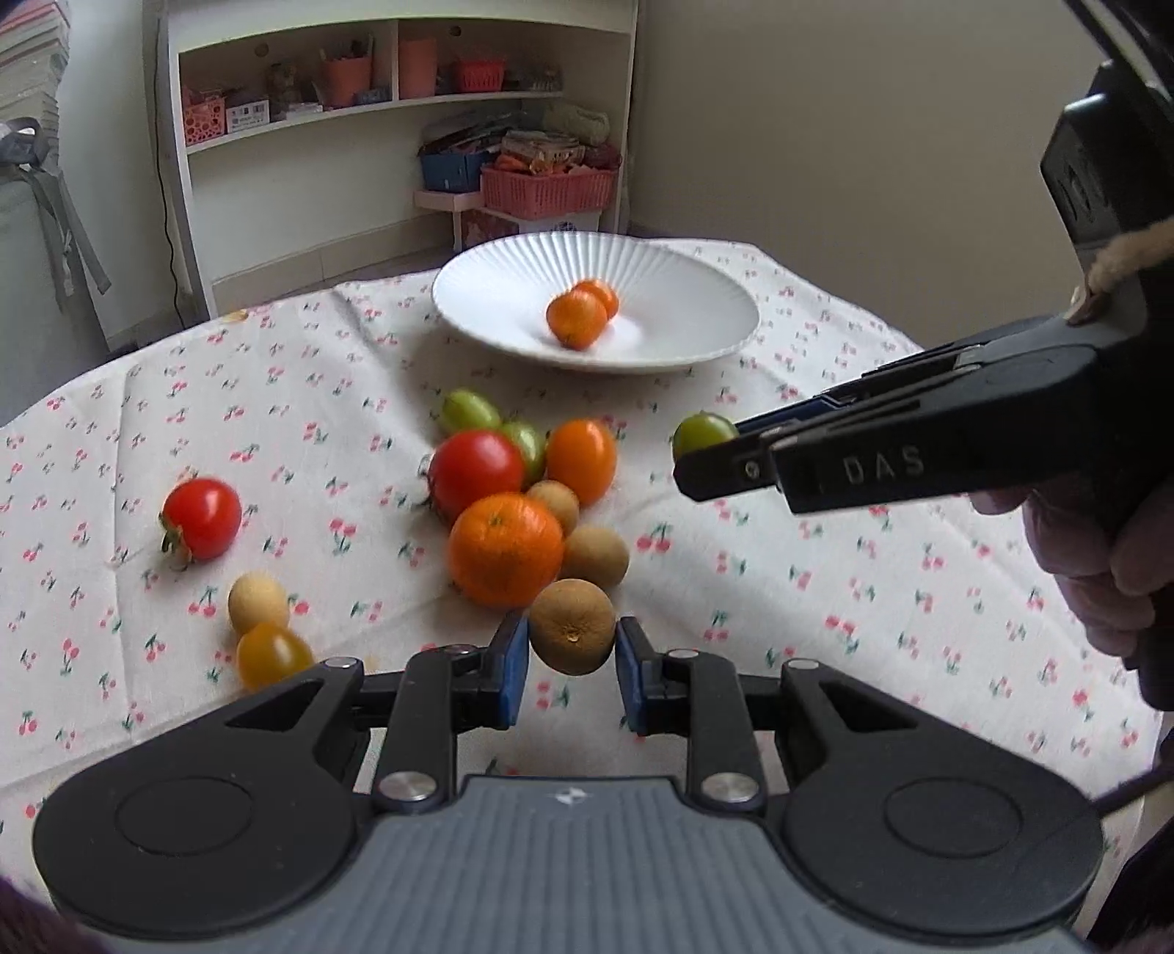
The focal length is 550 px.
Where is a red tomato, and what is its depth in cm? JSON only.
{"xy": [475, 465], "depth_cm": 22.0}
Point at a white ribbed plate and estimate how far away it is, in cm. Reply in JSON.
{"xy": [682, 312], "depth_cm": 36.2}
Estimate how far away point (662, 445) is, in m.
0.284
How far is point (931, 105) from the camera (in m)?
0.650
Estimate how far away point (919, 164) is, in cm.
74.1
